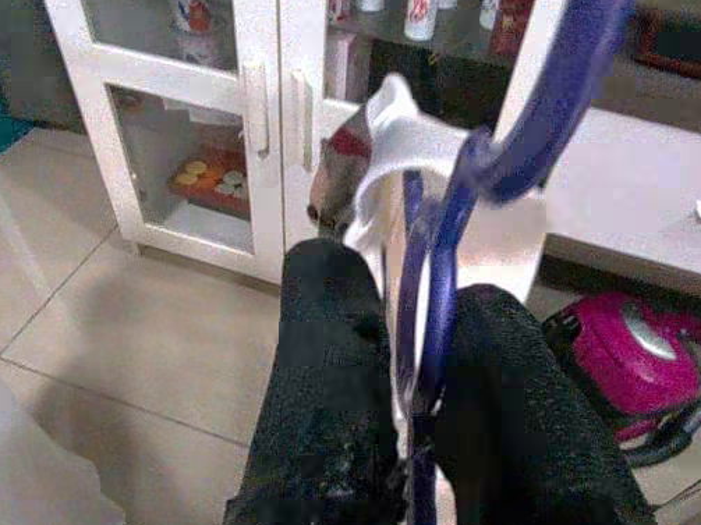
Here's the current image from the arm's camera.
Of the point at <308, 25> and the point at <358, 378>, which lies nearer to the camera? Use a full sentence.
In this photo, of the point at <308, 25> and the point at <358, 378>, the one closer to the camera is the point at <358, 378>.
Give me the direct distance from the point at <683, 457> to the point at <251, 0>. Use a full sentence.
Measured point to point, the point at <683, 457> and the point at <251, 0> are 100.8 centimetres apart.
nearer the camera? the point at <294, 31> or the point at <311, 294>
Use a full sentence.
Comparing the point at <294, 31> with the point at <311, 294>, the nearer to the camera is the point at <311, 294>.
Along the viewing direction, how far away is the point at <110, 245>? Use a full sentence.
Along the camera's viewing axis, the point at <110, 245> is 119.2 centimetres out.
